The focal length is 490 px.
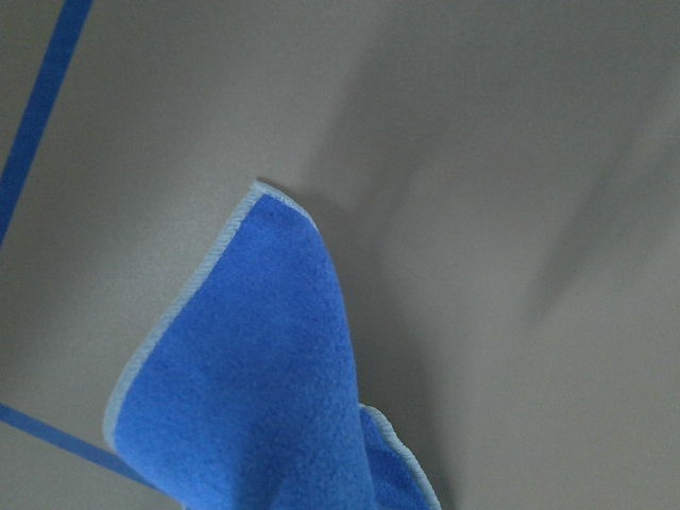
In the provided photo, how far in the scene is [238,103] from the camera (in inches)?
8.11

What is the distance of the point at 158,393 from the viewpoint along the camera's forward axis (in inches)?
6.75

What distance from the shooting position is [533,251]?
22.2 centimetres

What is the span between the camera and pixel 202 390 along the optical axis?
17.0cm

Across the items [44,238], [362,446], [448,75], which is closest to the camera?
[362,446]

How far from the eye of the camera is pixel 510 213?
218 millimetres

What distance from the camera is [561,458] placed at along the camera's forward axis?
0.25m

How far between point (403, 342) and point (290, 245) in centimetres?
7.6

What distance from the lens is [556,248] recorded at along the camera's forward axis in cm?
22.2

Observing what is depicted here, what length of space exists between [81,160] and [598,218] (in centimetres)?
22.8

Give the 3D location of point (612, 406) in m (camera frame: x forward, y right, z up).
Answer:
(0.244, 0.135, -0.076)

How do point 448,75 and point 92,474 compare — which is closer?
point 448,75

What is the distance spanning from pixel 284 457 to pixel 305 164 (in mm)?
118

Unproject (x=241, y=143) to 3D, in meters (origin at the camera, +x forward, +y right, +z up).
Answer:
(0.211, -0.043, 0.047)

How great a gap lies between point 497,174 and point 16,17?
0.21 meters

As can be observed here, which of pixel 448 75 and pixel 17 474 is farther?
pixel 17 474

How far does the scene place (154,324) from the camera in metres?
0.23

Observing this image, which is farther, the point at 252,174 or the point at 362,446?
the point at 252,174

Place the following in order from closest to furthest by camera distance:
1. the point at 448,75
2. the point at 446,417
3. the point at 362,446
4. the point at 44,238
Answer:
the point at 362,446 → the point at 448,75 → the point at 44,238 → the point at 446,417

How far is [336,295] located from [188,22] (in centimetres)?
12.5

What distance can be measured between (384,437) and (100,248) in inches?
6.40

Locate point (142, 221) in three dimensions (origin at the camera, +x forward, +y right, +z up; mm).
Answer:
(220, -89, 14)

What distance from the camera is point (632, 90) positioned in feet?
0.66
